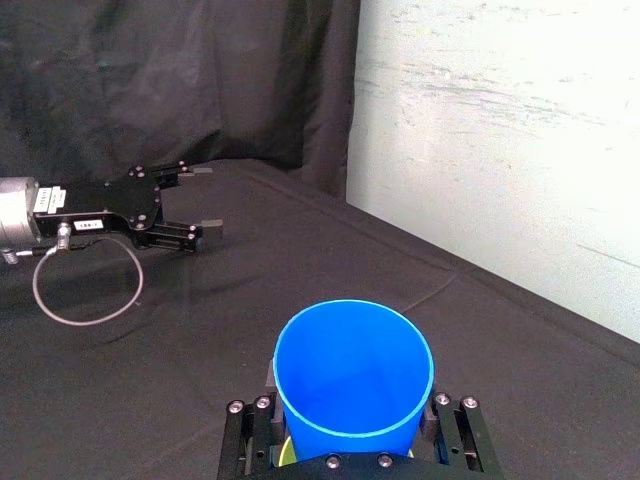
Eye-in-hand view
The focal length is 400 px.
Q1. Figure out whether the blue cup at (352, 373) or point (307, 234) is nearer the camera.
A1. the blue cup at (352, 373)

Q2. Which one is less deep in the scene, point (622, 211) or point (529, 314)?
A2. point (529, 314)

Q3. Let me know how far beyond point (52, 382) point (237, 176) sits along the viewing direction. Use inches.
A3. about 17.3 inches

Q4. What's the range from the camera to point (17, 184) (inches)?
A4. about 12.3 inches

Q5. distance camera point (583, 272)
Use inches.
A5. about 25.4 inches

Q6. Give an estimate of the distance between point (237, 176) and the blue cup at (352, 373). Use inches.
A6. about 25.0 inches

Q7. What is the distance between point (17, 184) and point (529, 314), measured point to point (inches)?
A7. about 19.0 inches

